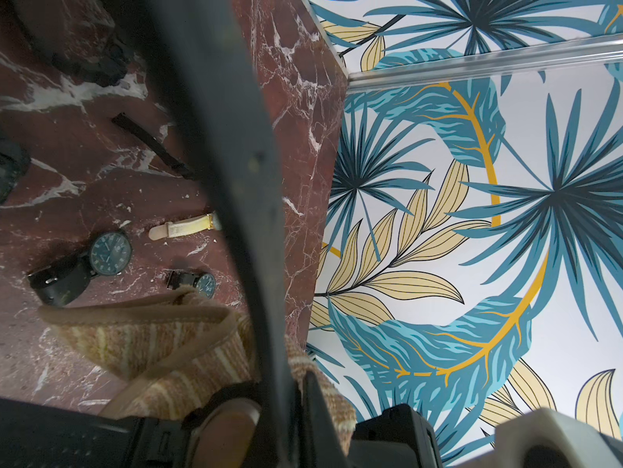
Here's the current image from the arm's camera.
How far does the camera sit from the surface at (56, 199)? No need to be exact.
20 centimeters from the camera.
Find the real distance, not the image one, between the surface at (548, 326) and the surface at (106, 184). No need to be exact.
roughly 76 centimeters
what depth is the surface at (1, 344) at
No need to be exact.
Maybe 19 centimeters.
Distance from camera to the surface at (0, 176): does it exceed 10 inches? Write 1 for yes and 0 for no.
0
